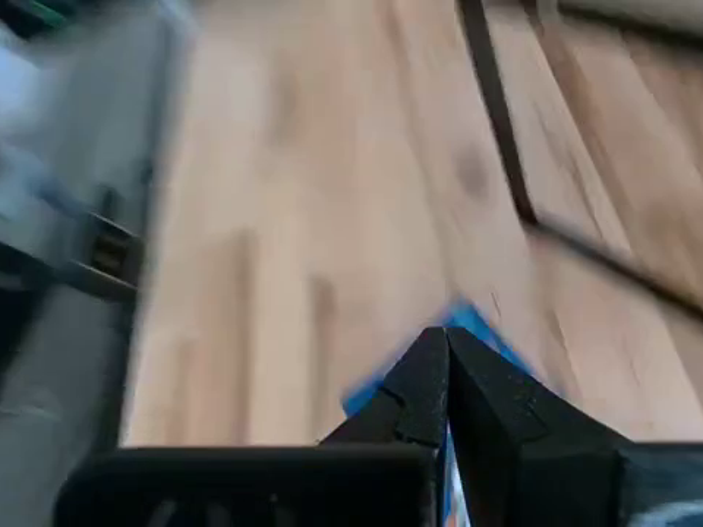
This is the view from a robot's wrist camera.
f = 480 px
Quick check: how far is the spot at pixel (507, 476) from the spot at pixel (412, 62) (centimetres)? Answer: Roughly 35.7 centimeters.
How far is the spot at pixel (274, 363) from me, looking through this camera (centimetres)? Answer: Around 28.8 centimeters.
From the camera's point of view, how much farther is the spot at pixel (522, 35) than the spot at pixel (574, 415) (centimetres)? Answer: About 26.3 centimeters further away.
